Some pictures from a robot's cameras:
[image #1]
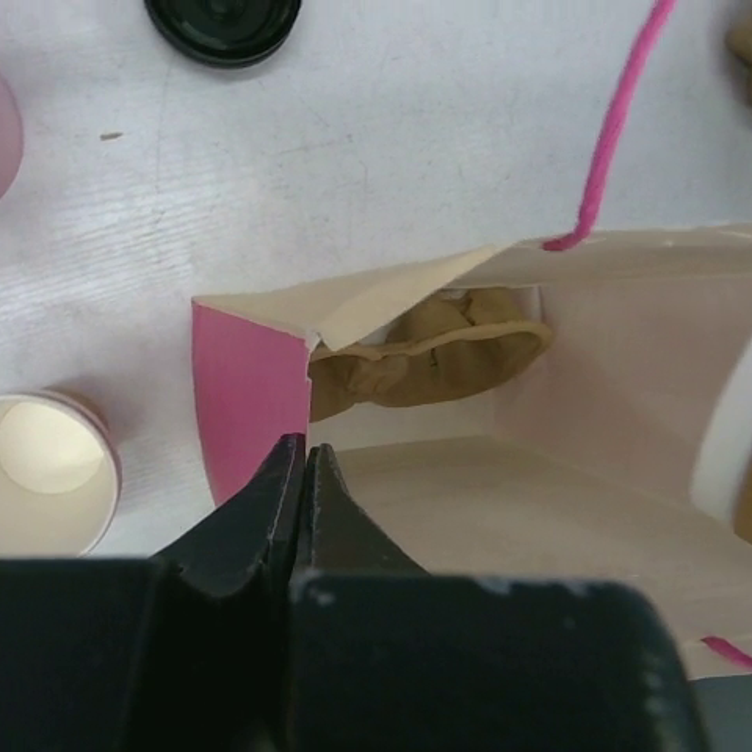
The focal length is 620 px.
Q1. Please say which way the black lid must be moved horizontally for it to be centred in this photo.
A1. right

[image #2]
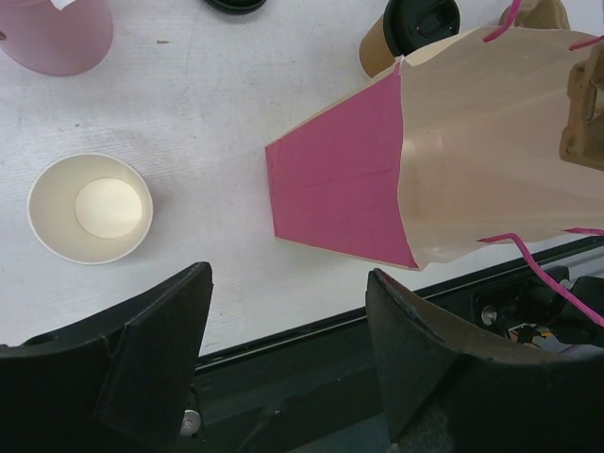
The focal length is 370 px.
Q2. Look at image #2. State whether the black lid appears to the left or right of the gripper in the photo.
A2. right

